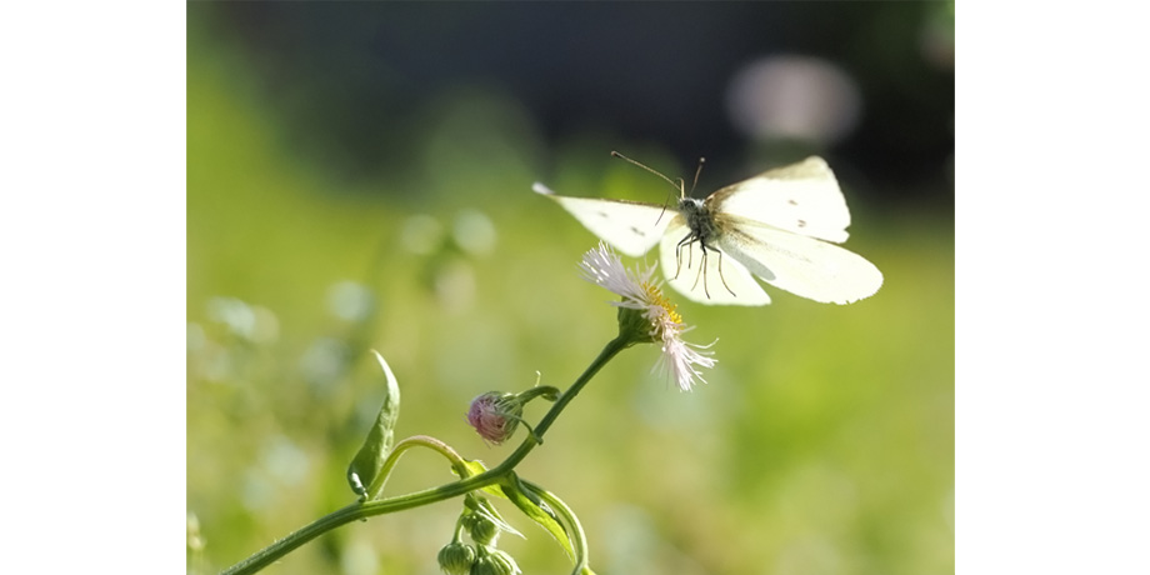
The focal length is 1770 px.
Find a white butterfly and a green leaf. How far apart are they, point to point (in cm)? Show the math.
White butterfly: at (743, 238), depth ≈ 22.6 cm
Green leaf: at (376, 438), depth ≈ 19.1 cm
Offset across the image ≈ 4.9 cm
Depth offset = 22.6 − 19.1 = 3.5 cm
Total distance = √(offset across the image² + depth offset²) = √(4.9² + 3.5²) = 6.0 cm
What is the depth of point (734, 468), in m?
0.337
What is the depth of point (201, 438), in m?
0.289
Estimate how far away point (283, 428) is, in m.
0.281
